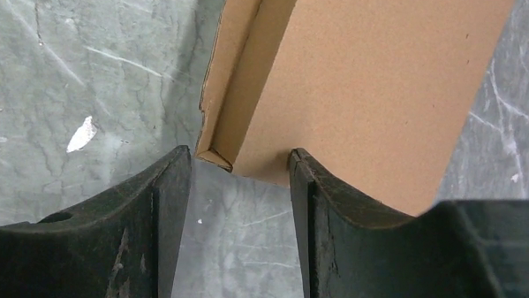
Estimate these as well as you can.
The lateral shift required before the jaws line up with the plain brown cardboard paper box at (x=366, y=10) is 2.1 inches to the right.
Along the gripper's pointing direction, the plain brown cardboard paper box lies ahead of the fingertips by 1.9 inches.
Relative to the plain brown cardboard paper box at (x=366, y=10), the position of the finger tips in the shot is lower.
